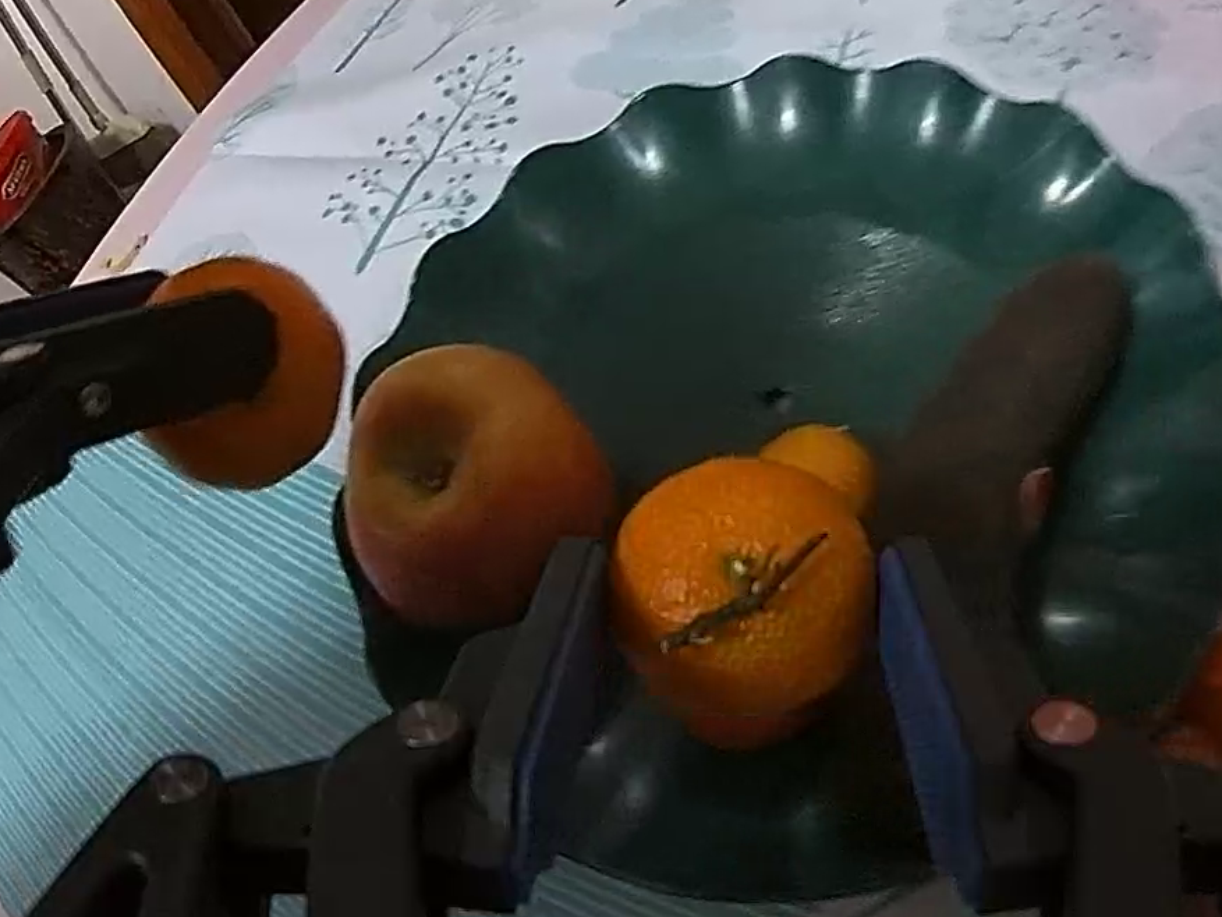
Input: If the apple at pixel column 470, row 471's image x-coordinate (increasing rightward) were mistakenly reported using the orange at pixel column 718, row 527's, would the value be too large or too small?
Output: too large
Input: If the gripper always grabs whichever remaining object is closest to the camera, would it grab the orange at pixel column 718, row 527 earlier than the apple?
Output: yes
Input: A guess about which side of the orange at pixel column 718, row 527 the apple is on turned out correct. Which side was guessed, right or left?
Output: left
